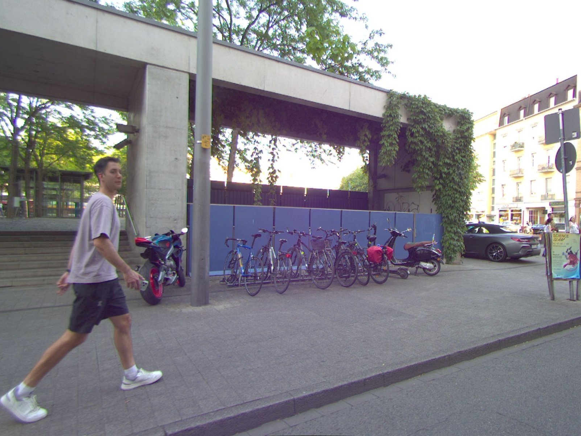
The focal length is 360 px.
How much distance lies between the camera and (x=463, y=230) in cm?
1390

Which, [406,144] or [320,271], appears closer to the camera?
[320,271]

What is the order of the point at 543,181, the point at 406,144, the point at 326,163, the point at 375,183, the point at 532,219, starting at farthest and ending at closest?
1. the point at 532,219
2. the point at 543,181
3. the point at 326,163
4. the point at 375,183
5. the point at 406,144

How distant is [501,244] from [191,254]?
1171 cm

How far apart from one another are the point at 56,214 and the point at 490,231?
13992mm

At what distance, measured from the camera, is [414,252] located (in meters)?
8.98

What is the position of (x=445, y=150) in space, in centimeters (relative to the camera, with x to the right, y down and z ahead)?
(508, -212, 1139)

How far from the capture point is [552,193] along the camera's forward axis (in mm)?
47441

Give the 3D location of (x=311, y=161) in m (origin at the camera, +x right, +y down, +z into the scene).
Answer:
(1.26, -3.19, 21.17)

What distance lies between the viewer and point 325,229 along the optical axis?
9.07m

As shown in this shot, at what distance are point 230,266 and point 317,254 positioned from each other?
190 cm

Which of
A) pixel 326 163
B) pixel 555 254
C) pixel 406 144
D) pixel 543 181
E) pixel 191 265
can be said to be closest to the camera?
pixel 191 265

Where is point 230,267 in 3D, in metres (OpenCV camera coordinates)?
(-1.26, 1.01, 7.66)

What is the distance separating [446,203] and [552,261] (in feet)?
16.5

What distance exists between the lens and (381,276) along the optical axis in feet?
25.6

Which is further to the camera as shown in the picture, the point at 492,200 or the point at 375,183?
the point at 492,200

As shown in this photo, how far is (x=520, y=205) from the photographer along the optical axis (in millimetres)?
53368

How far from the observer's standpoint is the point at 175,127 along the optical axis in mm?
7403

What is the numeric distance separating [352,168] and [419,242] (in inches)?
1538

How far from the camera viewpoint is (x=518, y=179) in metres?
54.3

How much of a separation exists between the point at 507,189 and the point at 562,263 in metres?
58.8

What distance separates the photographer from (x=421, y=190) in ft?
42.2
